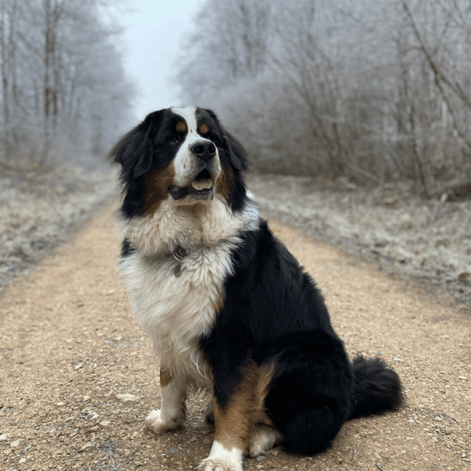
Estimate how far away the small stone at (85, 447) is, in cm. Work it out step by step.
Edge pixels: (78, 451), (94, 443)
True span ≈ 11.2 cm
Span in the image = sqrt((94 - 78)^2 + (451 - 443)^2) = 18 px
Focal length ≈ 410 px
Distance from the camera = focal length * true span / span in the image = 410 * 11.2 / 18 = 255.1 cm
